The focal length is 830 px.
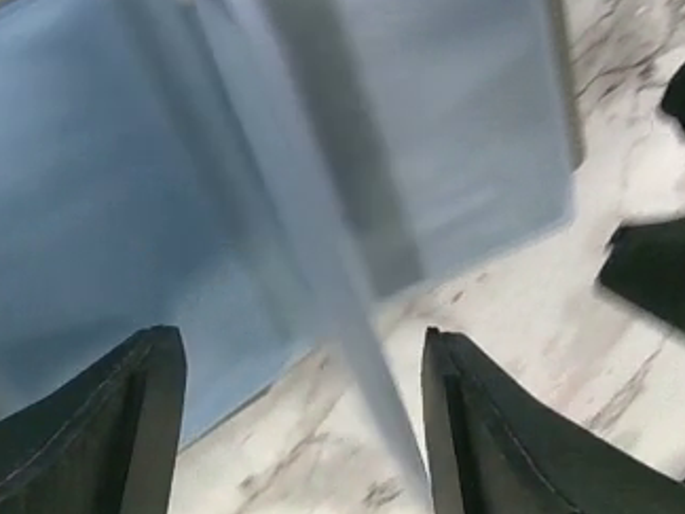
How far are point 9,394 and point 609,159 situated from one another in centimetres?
16.7

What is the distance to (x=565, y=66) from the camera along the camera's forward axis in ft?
0.670

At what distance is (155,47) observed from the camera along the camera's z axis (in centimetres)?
13.9

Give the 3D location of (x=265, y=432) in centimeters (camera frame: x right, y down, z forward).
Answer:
(-1.9, 4.3, 20.2)

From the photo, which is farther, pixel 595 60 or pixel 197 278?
pixel 595 60

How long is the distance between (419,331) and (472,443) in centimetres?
11.8

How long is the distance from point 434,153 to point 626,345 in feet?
0.440

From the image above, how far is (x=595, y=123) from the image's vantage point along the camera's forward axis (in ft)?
0.731

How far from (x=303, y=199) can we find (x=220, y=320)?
0.030 m

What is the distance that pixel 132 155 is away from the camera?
0.144 meters

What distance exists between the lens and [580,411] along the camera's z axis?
27.5cm

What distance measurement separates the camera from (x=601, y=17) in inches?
8.21

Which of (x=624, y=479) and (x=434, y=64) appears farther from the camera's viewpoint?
(x=434, y=64)

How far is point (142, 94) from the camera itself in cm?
14.1

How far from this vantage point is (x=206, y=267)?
0.162 meters

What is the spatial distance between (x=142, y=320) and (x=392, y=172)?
0.193 ft

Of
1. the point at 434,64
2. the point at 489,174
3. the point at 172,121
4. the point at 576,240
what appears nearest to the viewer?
the point at 172,121

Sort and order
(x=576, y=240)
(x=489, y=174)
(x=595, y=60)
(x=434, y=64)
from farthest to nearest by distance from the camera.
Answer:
(x=576, y=240), (x=595, y=60), (x=489, y=174), (x=434, y=64)

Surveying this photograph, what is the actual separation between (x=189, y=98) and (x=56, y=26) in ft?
0.085

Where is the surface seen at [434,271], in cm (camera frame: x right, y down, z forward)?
(2.1, 0.3, 19.2)

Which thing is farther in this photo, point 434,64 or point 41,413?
point 434,64

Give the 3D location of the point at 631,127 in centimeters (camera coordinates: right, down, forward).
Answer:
(8.1, -3.6, 23.2)

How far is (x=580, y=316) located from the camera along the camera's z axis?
0.833ft
